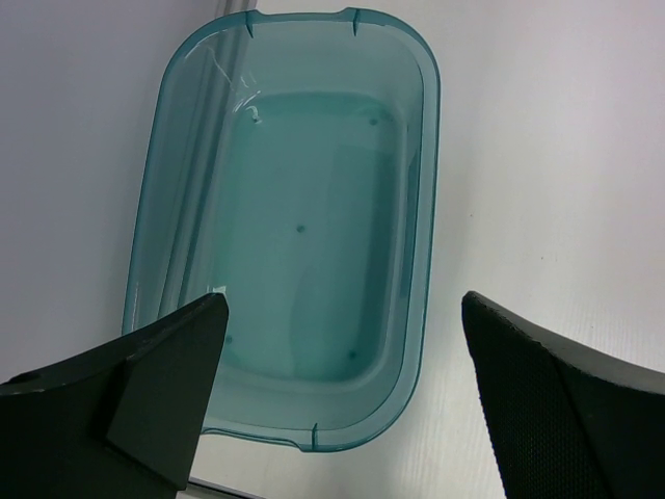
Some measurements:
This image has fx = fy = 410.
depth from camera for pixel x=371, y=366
38.5 cm
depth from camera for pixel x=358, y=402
34.3 cm
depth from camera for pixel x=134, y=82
47.0 cm
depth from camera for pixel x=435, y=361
37.7 cm
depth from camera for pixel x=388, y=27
34.2 cm
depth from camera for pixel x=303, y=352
39.7 cm
